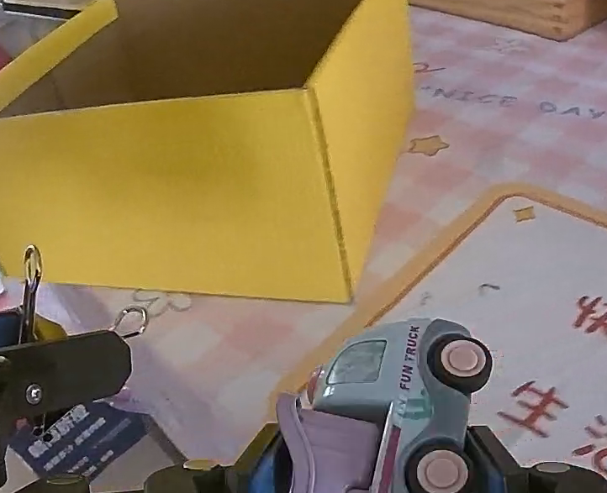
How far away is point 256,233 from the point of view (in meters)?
0.298

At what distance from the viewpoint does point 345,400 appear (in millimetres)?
129

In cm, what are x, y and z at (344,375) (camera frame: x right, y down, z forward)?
(0.9, 2.8, 13.4)

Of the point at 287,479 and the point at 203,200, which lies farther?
the point at 203,200

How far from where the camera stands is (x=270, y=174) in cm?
27.1

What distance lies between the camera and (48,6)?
3.377 ft

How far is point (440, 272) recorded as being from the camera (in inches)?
12.63

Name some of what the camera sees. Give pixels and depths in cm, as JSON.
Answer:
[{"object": "toy truck", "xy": [405, 430], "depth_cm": 11.8}]

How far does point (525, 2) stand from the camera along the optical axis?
1.734 feet

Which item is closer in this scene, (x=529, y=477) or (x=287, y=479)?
(x=529, y=477)

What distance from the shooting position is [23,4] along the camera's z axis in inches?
44.01

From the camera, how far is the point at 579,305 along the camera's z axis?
0.285 metres

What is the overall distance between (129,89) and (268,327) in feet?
0.957

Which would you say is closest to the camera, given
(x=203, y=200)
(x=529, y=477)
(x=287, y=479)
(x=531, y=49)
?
(x=529, y=477)

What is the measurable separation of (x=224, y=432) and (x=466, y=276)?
5.67 inches

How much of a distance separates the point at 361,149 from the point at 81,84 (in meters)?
0.248

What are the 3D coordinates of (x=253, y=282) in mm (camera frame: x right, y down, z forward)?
(-26, 18, 323)

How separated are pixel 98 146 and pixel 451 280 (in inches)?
7.37
